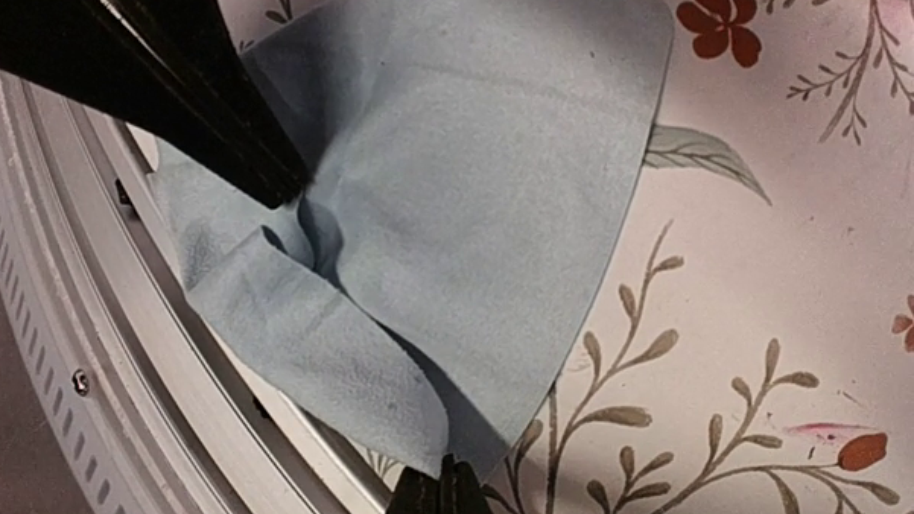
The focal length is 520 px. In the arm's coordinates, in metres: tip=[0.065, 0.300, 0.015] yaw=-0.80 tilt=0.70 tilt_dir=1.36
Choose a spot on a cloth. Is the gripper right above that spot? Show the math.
Cloth: pixel (466, 105)
Going straight down, the gripper lands at: (450, 470)
Offset right in the image ~ 0.007 m
Offset up in the image ~ 0.075 m
Image right, in the arm's axes = (cos(yaw), sin(yaw)) = (cos(-0.80), sin(-0.80)) = (0.697, -0.717)
Image up, in the arm's axes = (-sin(yaw), cos(yaw)) = (0.717, 0.697)
Move = offset right * image right + offset up * image up = 0.007 * (0.697, -0.717) + 0.075 * (0.717, 0.697) = (0.059, 0.047) m
New position = tip + move = (0.065, 0.300) + (0.059, 0.047) = (0.124, 0.347) m
Length of the move = sqrt(0.059**2 + 0.047**2) = 0.075 m
Lined up (within 0.02 m)? 0.075 >= 0.02, so no
